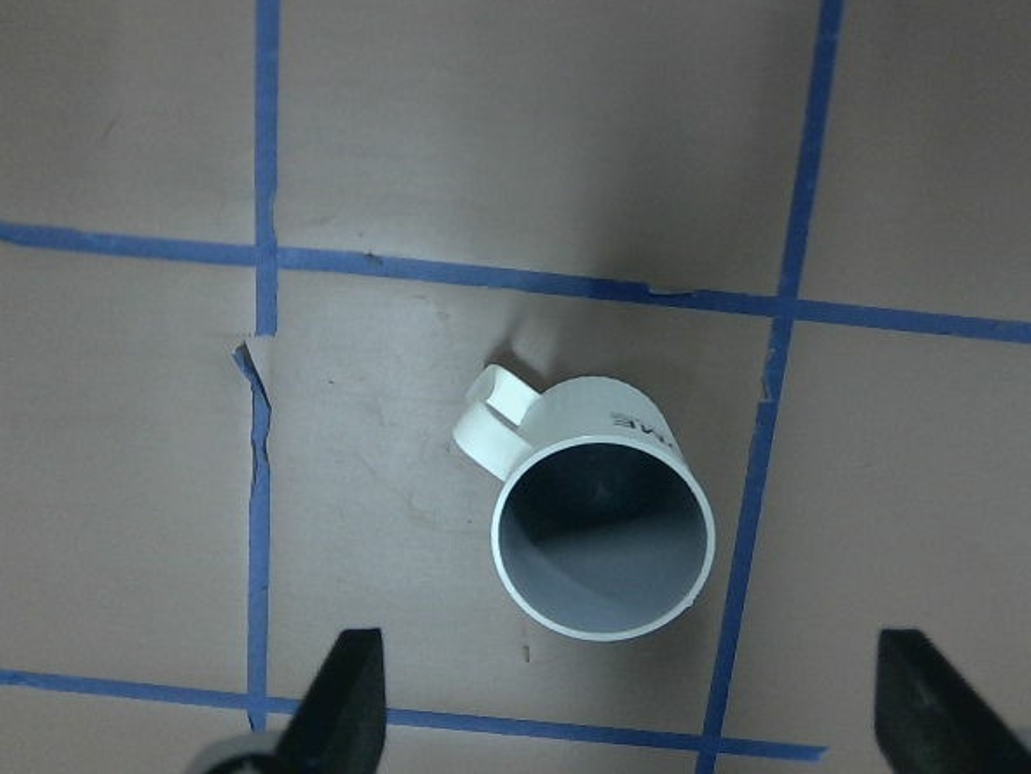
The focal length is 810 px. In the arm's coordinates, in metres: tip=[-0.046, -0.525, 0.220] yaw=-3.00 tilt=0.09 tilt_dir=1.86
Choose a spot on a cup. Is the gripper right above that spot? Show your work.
Cup: at (601, 522)
Going straight down, the gripper lands at: (592, 437)
Error right in the picture ≈ 0.007 m
Error up in the picture ≈ -0.067 m
Picture right, in the arm's axes = (cos(yaw), sin(yaw)) = (cos(-3.00), sin(-3.00)) = (-0.990, -0.141)
Picture up, in the arm's axes = (-sin(yaw), cos(yaw)) = (0.141, -0.990)
Move = error right · picture right + error up · picture up = 0.007 · (-0.990, -0.141) + (-0.067) · (0.141, -0.990) = (-0.016, 0.065) m
New position = tip + move = (-0.046, -0.525) + (-0.016, 0.065) = (-0.062, -0.460) m
Distance to move = √((-0.016)² + 0.065²) = 0.067 m
Lined up (within 0.02 m)? 0.067 ≥ 0.02, so no
